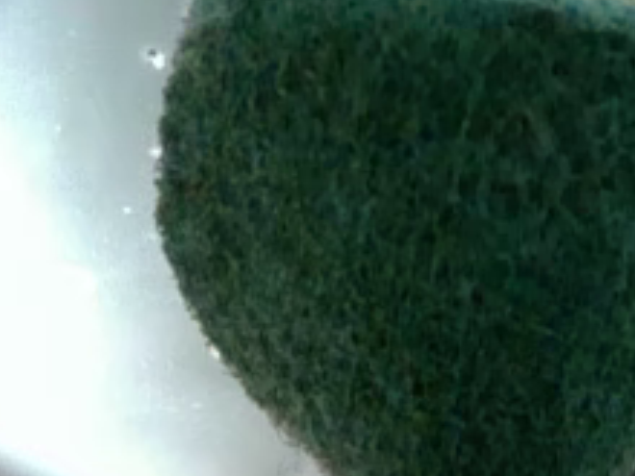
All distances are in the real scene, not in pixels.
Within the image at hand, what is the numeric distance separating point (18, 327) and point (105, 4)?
0.274ft

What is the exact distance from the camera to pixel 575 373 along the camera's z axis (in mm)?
69

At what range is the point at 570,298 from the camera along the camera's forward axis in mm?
68

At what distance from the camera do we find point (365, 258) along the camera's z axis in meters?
0.07

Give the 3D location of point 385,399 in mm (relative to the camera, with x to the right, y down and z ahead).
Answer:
(5, 12, 73)

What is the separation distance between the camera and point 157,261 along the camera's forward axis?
231mm

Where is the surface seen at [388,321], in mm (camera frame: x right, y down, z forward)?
(6, 6, 71)

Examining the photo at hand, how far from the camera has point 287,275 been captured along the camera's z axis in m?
0.07

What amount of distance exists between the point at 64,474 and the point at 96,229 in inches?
2.74

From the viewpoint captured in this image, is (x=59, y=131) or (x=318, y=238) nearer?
(x=318, y=238)

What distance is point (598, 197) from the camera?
67mm

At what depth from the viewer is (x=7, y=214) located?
232 mm

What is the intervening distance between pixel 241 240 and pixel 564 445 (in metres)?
0.03

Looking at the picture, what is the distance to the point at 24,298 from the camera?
23.9cm

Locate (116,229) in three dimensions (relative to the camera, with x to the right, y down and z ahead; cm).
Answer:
(-4.5, -0.2, 22.9)

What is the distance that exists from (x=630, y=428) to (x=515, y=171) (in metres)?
0.02

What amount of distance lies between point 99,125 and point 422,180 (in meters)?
0.16

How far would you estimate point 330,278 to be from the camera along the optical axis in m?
0.07
